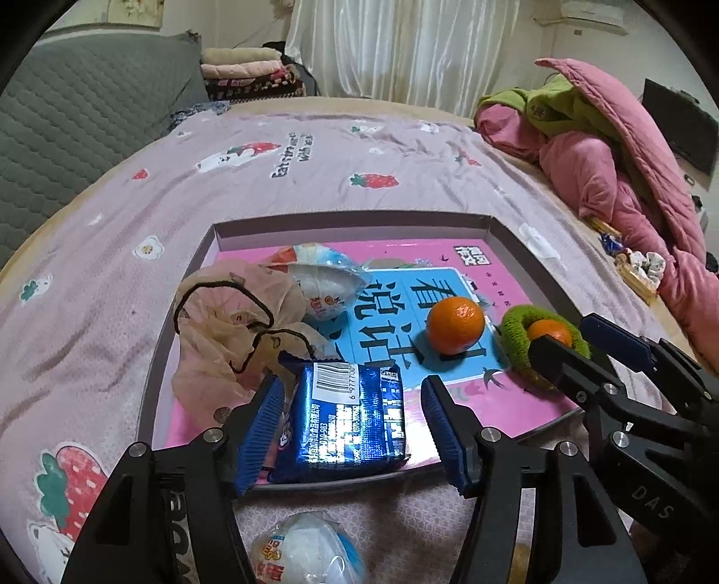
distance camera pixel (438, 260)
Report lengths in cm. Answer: ~25.6 centimetres
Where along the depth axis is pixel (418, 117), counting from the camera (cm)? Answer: ~85.7 centimetres
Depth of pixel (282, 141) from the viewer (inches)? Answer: ~19.3 inches
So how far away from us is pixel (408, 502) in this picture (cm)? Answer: ~11.7 centimetres
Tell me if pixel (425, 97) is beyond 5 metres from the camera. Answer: No
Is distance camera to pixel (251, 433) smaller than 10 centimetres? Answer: Yes
